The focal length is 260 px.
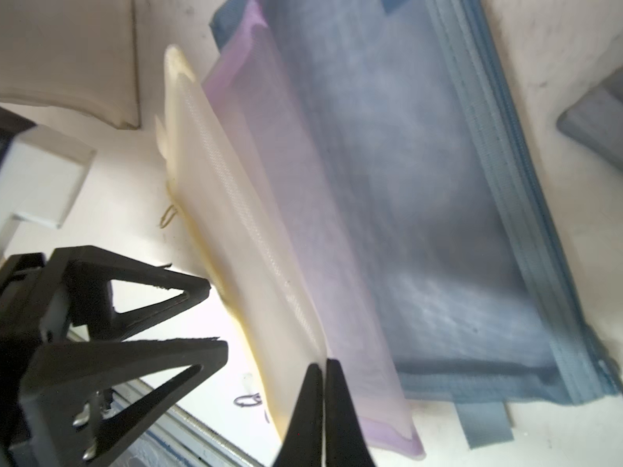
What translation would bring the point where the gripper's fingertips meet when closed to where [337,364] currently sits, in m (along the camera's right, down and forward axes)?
(0.006, -0.007, -0.004)

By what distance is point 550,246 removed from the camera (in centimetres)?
9.9

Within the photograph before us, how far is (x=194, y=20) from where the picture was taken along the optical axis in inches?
6.41

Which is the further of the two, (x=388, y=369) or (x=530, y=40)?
(x=388, y=369)

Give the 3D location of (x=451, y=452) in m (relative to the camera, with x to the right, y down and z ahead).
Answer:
(0.078, 0.114, 0.145)

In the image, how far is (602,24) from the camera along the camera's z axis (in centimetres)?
8.0

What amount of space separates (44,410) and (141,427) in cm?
4.9

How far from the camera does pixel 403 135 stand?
11.5cm

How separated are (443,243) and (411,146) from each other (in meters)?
0.043

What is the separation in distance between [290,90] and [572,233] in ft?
0.449

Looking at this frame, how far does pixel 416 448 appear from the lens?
152 mm

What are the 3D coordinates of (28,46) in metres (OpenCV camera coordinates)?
(-0.178, -0.109, 0.167)

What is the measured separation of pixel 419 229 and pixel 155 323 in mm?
206

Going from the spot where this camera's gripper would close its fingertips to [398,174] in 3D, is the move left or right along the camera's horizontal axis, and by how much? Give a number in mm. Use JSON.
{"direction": "right", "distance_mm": 37}

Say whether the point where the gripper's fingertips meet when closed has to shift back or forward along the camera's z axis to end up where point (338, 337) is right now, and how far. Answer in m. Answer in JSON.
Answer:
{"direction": "forward", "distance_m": 0.066}

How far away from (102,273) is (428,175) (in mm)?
206

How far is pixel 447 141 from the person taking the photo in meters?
0.108

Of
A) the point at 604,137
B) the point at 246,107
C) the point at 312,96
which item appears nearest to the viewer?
the point at 604,137

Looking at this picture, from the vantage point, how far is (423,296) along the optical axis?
5.08 inches

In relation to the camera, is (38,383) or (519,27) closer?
(519,27)

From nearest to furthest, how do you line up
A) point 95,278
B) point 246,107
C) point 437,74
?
point 437,74
point 246,107
point 95,278

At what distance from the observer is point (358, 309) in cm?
15.0

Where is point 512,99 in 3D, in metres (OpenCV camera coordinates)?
(0.075, -0.047, 0.094)

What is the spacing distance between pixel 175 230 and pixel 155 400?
117 mm

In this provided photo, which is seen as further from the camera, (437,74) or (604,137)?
(437,74)

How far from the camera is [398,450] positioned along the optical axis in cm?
15.9

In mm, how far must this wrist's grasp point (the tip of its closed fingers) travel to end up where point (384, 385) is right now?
77
